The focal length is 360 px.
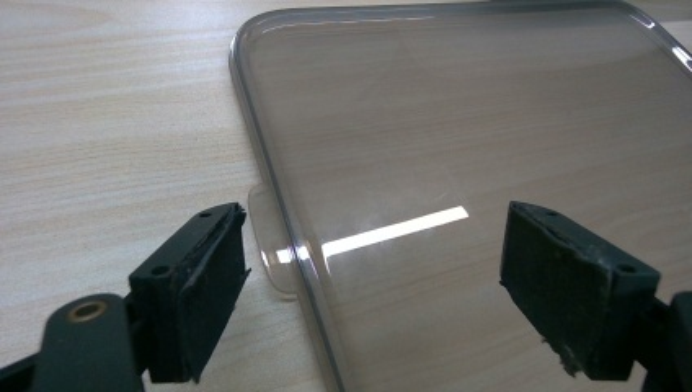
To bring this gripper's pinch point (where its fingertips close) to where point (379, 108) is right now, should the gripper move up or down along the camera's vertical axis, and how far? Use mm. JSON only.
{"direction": "up", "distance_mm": 58}

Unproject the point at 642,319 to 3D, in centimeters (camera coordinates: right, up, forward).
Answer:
(5.4, -2.2, 6.4)

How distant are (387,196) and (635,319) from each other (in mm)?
121

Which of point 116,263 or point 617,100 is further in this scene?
point 617,100

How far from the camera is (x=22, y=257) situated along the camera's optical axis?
0.14m

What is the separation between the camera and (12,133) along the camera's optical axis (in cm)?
15.8

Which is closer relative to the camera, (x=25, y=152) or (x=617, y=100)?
(x=25, y=152)

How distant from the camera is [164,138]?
171 mm

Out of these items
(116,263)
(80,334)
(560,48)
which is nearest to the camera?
(80,334)

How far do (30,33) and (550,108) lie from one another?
1.013 ft

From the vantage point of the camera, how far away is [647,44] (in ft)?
1.00

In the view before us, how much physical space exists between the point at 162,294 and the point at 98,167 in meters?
0.13

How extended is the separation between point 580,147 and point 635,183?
4.0 centimetres

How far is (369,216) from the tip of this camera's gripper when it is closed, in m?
0.06

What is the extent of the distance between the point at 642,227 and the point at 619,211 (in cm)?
1.5

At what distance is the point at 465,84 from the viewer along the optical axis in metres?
0.23

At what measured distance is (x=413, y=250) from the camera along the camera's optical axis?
0.557 ft

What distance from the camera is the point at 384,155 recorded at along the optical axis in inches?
7.51

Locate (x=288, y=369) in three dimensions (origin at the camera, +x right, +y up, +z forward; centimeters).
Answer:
(-2.3, -6.8, 13.8)

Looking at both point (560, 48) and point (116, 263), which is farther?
point (560, 48)

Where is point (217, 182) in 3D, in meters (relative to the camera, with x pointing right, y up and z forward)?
(-0.061, 0.007, 0.167)

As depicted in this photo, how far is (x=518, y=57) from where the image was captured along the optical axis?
0.26 meters

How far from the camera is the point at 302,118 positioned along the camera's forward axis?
189 millimetres

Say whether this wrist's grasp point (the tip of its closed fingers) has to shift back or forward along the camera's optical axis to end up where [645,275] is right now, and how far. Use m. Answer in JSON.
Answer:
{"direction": "back", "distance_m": 0.051}

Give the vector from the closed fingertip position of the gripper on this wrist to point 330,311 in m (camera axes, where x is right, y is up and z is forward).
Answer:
(-0.016, -0.041, 0.036)

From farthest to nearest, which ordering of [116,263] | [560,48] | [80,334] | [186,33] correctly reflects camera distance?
1. [560,48]
2. [186,33]
3. [116,263]
4. [80,334]

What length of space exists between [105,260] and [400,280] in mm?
125
